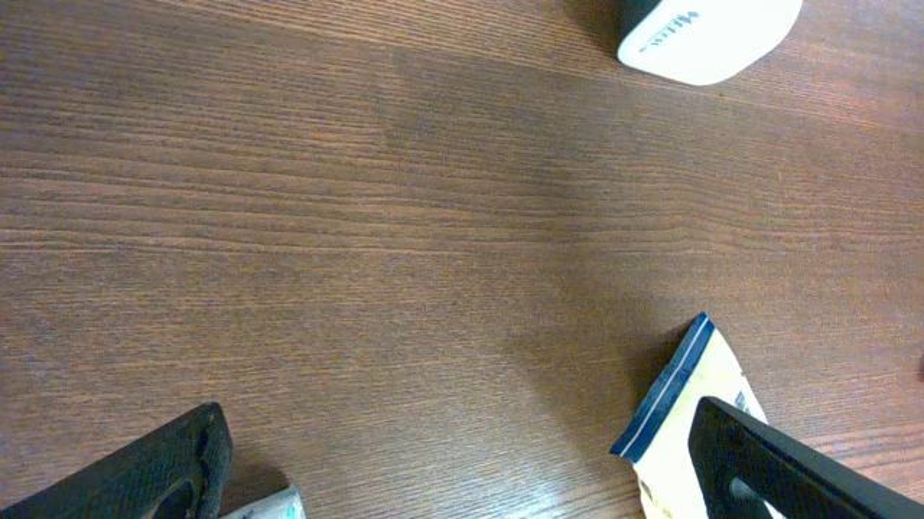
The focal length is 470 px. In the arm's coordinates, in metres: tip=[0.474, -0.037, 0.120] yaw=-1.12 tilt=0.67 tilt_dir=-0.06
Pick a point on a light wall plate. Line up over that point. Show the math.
Light wall plate: at (695, 41)
Spot straight below the gripper: (357, 363)
Offset right in the picture ≈ 0.179 m
Offset up in the picture ≈ 0.180 m
Picture right, in the arm's axes = (cos(yaw), sin(yaw)) = (cos(-1.12), sin(-1.12)) = (0.436, -0.900)
Picture up, in the arm's axes = (-sin(yaw), cos(yaw)) = (0.900, 0.436)
Move = offset right × picture right + offset up × picture up = 0.179 × (0.436, -0.900) + 0.180 × (0.900, 0.436) = (0.240, -0.083) m
Target = tip + move = (0.474, -0.037) + (0.240, -0.083) = (0.714, -0.120) m
Distance to move = √(0.240² + (-0.083)²) = 0.254 m
Lined up before the move (within 0.02 m)? 0.254 ≥ 0.02, so no
